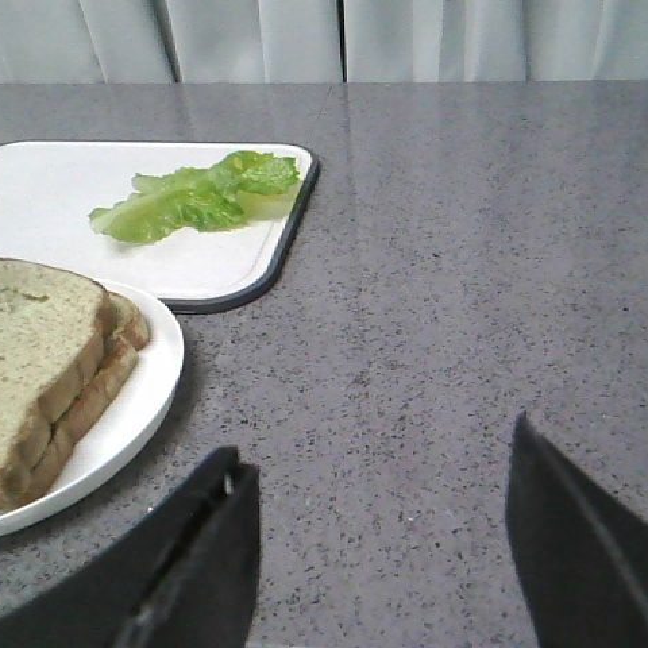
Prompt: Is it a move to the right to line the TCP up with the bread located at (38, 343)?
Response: No

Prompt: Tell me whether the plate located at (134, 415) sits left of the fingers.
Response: Yes

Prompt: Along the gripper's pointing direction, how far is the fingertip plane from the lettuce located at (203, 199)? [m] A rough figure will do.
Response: 0.38 metres

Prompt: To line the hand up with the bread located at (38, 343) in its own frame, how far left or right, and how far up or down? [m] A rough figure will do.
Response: 0.16 metres left; 0.06 metres down

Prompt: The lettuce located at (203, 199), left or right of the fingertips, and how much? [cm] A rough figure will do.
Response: 12 centimetres left

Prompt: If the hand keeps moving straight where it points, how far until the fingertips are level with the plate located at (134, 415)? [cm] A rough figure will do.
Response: 19 centimetres

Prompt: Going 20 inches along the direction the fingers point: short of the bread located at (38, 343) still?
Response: No

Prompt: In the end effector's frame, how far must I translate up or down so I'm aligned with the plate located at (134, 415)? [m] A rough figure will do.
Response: 0.10 metres down

